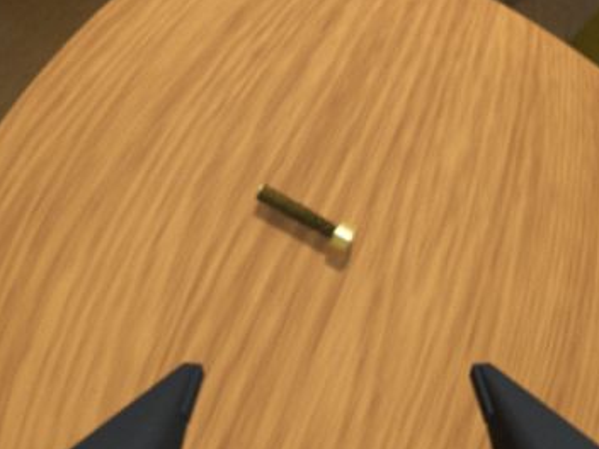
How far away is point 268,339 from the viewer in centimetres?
18.0

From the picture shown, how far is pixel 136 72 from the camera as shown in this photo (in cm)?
23.0

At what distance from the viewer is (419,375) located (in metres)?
0.18

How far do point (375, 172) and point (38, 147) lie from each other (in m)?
0.20

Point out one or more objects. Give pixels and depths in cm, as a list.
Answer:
- bolt (308, 218): 19.2 cm

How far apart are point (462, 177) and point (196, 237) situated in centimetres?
15.7

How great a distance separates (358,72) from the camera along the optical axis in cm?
24.6

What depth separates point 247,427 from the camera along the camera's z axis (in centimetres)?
16.4

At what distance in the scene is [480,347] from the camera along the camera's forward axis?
7.39 inches

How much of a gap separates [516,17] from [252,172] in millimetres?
302

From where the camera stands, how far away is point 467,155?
0.760 ft

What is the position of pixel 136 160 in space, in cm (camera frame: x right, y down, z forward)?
(-9.1, -3.7, 20.7)

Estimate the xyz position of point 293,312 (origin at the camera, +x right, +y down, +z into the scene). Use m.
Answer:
(-0.003, 0.042, 0.186)

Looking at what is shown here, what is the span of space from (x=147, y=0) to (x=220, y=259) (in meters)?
0.22

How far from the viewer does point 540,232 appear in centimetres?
21.8
